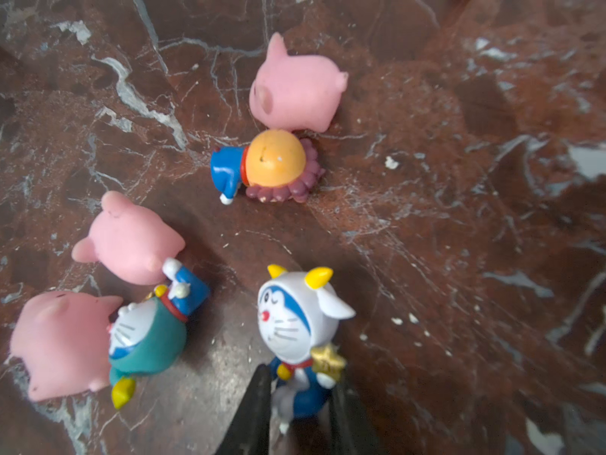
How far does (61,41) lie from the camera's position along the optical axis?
20.6 centimetres

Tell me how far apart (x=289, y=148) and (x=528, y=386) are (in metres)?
0.118

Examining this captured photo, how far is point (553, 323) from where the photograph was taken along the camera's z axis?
0.093m

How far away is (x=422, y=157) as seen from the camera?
11.9cm

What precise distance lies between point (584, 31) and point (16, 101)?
1.189ft

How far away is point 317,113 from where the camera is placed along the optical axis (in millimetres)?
118

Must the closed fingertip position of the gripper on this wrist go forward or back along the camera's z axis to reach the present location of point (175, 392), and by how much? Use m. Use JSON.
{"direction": "forward", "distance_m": 0.019}

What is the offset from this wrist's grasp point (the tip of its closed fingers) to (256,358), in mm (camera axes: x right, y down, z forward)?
(-16, 2, 16)

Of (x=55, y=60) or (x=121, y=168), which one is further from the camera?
(x=55, y=60)

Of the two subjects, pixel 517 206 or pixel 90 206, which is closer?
pixel 517 206

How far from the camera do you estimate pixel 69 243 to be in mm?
148

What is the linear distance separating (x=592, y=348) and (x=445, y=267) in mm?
50

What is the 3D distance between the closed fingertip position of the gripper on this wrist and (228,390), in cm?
3.5

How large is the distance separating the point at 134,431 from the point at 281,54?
0.568 ft

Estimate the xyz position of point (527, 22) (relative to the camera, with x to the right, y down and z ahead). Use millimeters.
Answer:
(108, -92, 126)

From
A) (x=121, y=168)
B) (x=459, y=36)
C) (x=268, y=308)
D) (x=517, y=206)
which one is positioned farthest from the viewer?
(x=121, y=168)

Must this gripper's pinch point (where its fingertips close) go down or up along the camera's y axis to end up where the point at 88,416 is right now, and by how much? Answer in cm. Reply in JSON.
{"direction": "down", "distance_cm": 3.2}

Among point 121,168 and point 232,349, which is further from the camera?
point 121,168

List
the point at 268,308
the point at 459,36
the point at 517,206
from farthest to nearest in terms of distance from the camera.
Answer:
1. the point at 459,36
2. the point at 517,206
3. the point at 268,308

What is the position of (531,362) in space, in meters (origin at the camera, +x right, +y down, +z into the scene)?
(0.080, 0.044, 0.092)

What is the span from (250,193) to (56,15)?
27.2 cm

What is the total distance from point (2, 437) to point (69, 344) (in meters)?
0.080

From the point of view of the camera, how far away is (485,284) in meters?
0.101

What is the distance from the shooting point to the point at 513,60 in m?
0.123

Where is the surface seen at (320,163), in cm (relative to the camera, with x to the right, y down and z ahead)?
(0.9, -3.0, 12.9)

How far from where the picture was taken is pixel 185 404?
111mm

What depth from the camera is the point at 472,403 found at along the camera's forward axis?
0.300ft
